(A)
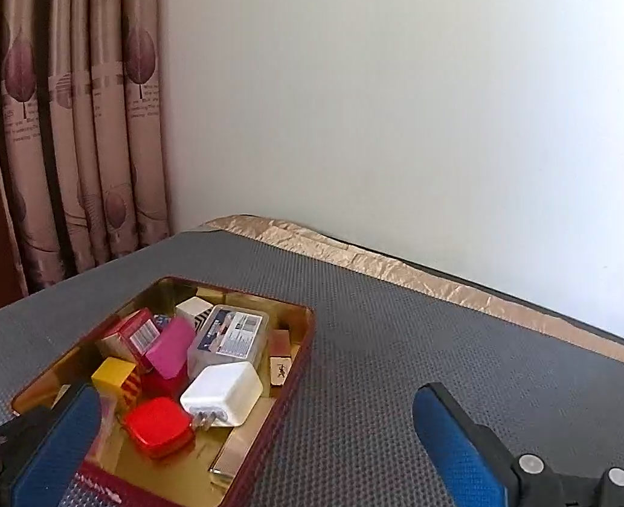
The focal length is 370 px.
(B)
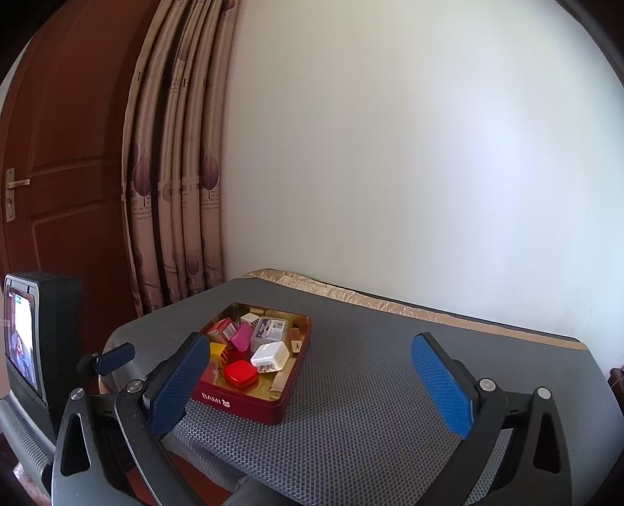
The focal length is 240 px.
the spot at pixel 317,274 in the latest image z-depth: 80.3 centimeters
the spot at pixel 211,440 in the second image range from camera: 22.7 centimeters
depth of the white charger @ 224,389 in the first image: 25.5 centimeters
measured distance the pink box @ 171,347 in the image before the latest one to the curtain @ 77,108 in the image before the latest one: 64.5 centimeters
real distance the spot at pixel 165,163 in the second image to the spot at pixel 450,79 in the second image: 95.3 centimeters
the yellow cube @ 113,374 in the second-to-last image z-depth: 26.3 centimeters
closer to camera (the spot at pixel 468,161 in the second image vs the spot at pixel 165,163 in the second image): The spot at pixel 468,161 in the second image
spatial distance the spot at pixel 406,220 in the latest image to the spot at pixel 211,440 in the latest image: 65.4 centimeters
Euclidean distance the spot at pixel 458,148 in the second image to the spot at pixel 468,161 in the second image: 4.4 centimeters
